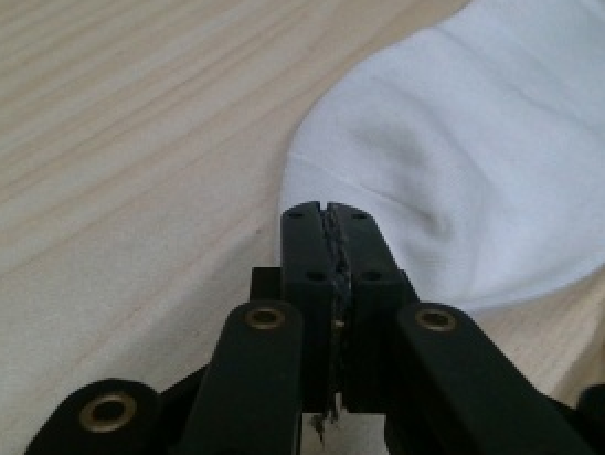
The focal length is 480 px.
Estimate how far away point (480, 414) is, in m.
0.05
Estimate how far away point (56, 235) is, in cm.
11.3
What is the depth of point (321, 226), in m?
0.09
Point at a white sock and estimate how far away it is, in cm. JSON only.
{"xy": [515, 131], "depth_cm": 13.6}
